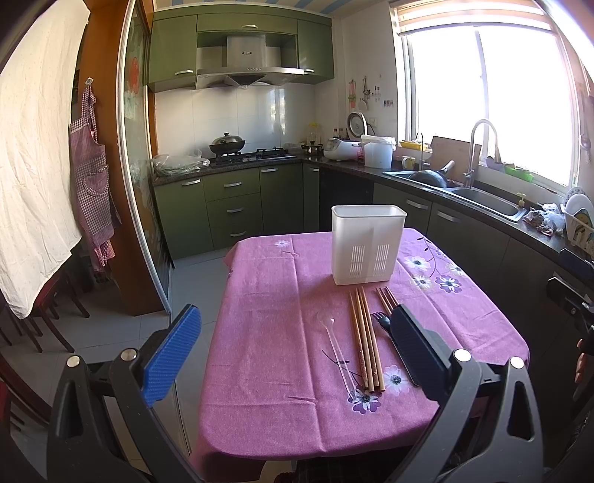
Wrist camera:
> At what distance from the camera does the spot at pixel (265, 109) appear? Roughly is fine. Say it as you would aloud.
two hundred ten centimetres
> Is it the case that the worktop at (267, 334) is closer to the camera than the spot at pixel (350, 381)? Reply YES or NO.
NO
> Between the spot at pixel (260, 389) and the spot at pixel (173, 72), which is nearer the lens?
the spot at pixel (260, 389)
> What is the depth value of the spot at pixel (441, 190)? Roughly is fine. Say it as you would aloud.
ninety centimetres
> Next, the distance between the spot at pixel (150, 239) and the spot at pixel (441, 190). Roughly is fine. Say it as you would aloud.
one hundred seventy-one centimetres
> Can you measure the worktop at (267, 334) to the spot at pixel (265, 109)? Roughly is fine. Say it as you would aloud.
two hundred thirty-five centimetres
> The spot at pixel (350, 381) from the spot at pixel (285, 404), distance? Roughly is fine. Say it as you would aloud.
ten centimetres
